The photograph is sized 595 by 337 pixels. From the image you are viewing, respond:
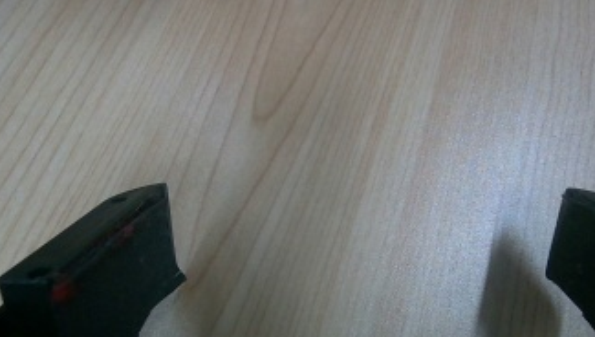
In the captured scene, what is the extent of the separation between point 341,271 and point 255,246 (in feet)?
0.077

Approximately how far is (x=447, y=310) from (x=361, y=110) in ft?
0.198

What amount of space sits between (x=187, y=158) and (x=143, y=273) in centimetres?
4.6

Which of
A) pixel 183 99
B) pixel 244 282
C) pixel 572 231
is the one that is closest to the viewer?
pixel 572 231

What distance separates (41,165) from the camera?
0.119 meters

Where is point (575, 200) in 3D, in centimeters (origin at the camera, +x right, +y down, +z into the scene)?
(5.5, 0.6, 7.5)

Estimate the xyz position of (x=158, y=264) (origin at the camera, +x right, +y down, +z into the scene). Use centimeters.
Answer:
(-2.8, 2.0, 8.2)

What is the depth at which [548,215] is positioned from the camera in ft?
0.335

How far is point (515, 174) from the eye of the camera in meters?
0.107

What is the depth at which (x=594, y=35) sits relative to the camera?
0.124 meters

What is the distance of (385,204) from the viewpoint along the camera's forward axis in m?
0.107

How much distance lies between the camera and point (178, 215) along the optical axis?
110 mm

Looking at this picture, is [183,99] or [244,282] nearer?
[244,282]

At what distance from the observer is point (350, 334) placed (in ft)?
0.309

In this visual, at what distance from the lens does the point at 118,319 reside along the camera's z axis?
70 millimetres

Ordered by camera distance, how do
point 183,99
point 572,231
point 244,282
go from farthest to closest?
point 183,99
point 244,282
point 572,231

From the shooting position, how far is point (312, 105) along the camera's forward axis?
0.396ft

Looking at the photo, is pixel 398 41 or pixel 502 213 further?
pixel 398 41

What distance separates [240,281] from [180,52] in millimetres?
76

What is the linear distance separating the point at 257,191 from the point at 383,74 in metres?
0.053

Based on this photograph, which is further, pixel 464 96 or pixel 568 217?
pixel 464 96

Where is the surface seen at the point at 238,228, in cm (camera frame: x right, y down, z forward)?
(-1.6, 1.6, 10.7)

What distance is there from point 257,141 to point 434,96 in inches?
2.16
